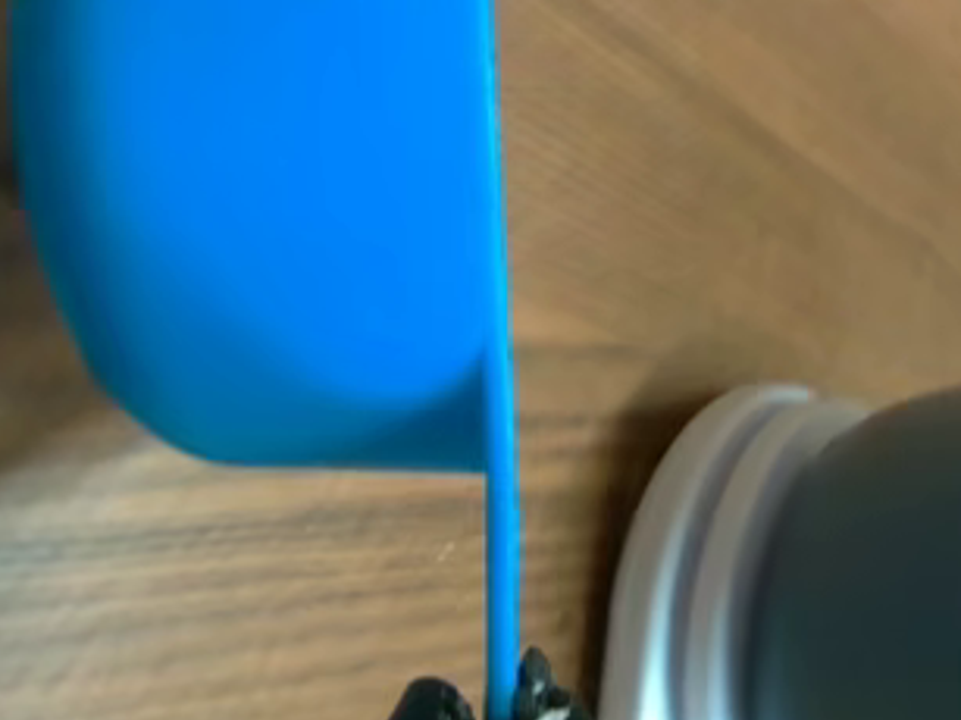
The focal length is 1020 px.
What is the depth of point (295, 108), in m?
0.089
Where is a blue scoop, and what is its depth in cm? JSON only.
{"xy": [251, 17], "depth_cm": 8.8}
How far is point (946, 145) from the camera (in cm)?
48.9
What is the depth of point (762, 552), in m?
0.256
